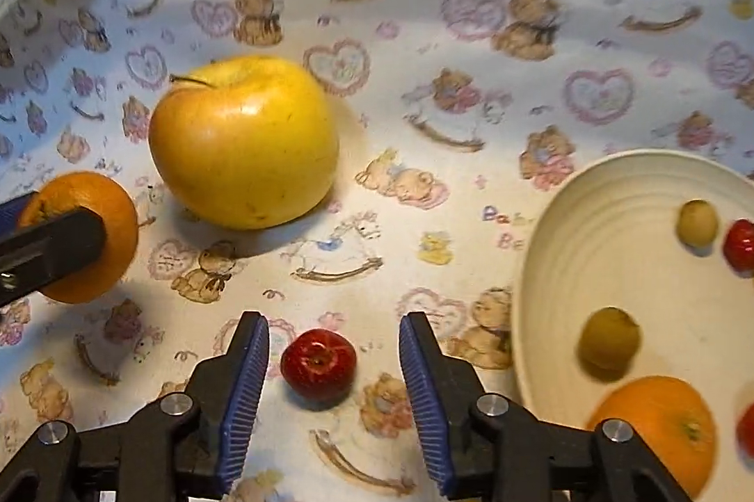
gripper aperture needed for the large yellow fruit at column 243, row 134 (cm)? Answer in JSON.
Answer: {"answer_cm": 8.1}
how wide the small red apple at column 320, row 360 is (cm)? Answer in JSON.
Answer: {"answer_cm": 2.7}
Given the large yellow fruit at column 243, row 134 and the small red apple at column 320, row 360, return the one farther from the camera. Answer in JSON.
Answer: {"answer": "large yellow fruit"}
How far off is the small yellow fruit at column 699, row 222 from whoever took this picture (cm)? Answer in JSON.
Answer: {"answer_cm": 14.7}
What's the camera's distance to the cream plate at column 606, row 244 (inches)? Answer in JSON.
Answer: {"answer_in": 6.5}
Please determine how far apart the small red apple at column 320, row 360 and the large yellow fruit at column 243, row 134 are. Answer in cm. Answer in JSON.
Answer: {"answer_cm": 9.2}
